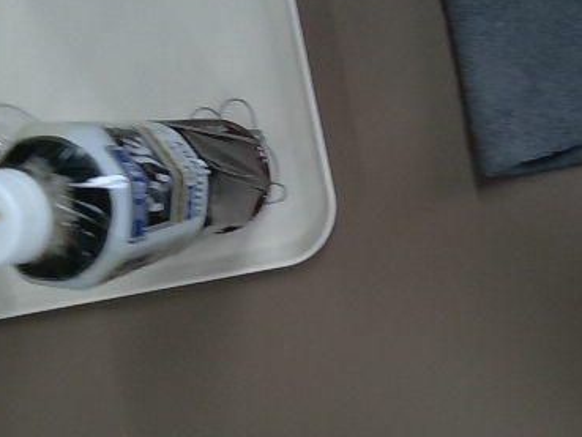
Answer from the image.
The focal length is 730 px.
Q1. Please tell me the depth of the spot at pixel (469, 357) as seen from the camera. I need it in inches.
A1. About 16.0 inches.

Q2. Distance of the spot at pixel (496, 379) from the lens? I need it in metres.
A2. About 0.404 metres.

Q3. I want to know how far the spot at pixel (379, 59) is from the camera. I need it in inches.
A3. About 15.7 inches.

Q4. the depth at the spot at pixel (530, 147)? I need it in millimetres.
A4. About 367 millimetres.

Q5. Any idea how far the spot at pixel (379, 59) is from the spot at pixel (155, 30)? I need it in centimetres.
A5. About 13.0 centimetres.

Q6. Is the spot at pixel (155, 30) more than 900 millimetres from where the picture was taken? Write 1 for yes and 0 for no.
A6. 0

